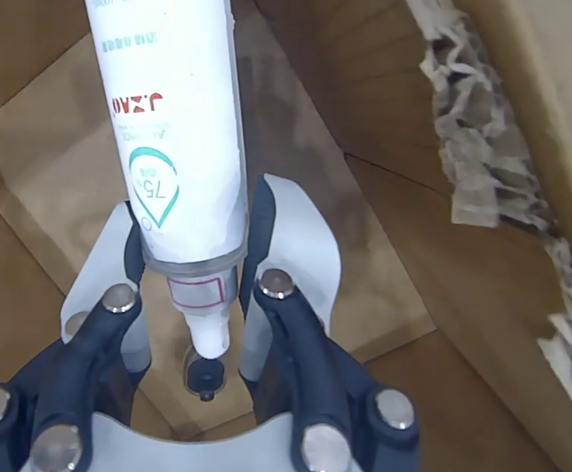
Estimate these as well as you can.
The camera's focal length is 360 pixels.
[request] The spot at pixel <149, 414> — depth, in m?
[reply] Around 0.281 m.
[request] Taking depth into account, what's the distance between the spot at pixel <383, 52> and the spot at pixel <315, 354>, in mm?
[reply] 78 mm
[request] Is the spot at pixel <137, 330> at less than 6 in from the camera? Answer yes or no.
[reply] yes
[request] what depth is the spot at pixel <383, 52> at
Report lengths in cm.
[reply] Depth: 9.7 cm.
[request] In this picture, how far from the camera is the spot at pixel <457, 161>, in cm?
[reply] Looks like 9.5 cm.
